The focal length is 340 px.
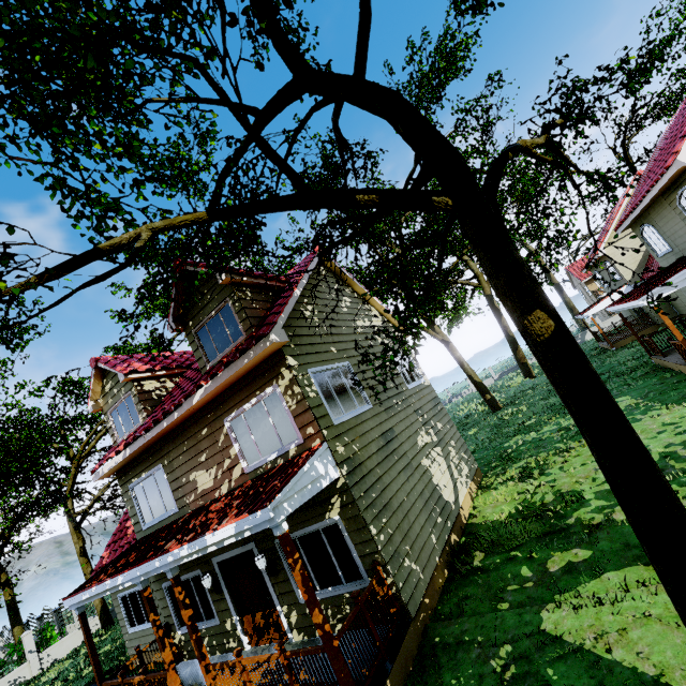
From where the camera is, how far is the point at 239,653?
5.92 meters

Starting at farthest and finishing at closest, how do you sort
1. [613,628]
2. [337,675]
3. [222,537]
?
[222,537] → [337,675] → [613,628]

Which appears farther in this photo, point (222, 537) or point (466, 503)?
point (466, 503)

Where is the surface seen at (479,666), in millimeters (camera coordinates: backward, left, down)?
(-5039, -2008, 4748)

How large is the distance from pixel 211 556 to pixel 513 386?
27.0 m

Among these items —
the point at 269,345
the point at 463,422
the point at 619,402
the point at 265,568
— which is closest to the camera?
the point at 269,345

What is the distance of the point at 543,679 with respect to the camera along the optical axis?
4.38 metres

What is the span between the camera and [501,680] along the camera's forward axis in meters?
4.64

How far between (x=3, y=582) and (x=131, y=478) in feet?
80.3

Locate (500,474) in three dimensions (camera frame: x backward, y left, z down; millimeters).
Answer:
(-12211, -5590, 4674)

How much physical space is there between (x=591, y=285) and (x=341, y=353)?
52212 mm

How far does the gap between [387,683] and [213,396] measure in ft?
20.7

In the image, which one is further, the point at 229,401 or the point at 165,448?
the point at 165,448

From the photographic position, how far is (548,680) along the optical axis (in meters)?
4.34

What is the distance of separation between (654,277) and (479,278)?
706 inches

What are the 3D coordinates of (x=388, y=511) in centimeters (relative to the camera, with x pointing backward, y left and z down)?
(-734, -98, 361)

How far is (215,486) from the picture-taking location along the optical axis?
28.4 feet

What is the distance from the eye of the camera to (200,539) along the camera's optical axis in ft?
19.4

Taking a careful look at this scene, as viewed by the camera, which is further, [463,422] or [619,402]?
[463,422]

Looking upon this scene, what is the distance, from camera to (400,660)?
5555mm

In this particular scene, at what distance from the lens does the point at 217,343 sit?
8508 millimetres

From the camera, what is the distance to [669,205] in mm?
13117

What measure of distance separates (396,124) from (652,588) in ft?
23.3
